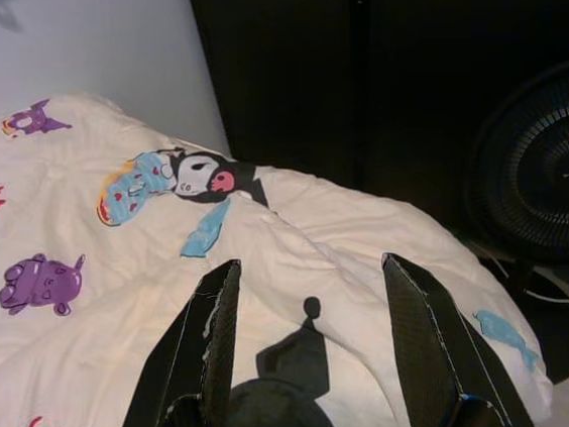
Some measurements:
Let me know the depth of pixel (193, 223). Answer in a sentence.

Seen from the camera, pixel (193, 223) lies at a depth of 0.556 m.

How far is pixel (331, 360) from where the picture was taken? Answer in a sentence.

The distance between the lens and pixel (331, 360) is 0.346 m.

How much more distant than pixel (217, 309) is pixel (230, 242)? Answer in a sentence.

In this image, pixel (230, 242) is behind pixel (217, 309) by roughly 0.339 m.

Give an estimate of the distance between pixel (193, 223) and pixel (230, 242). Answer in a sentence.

The distance from pixel (193, 223) to pixel (230, 242) is 0.146 m.

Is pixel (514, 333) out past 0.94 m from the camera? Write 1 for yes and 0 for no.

0

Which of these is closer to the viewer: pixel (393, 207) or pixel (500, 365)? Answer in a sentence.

Of pixel (393, 207) and pixel (500, 365), the one in front from the camera's view is pixel (500, 365).

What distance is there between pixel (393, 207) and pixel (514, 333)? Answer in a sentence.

Pixel (393, 207) and pixel (514, 333) sit about 0.197 m from each other.

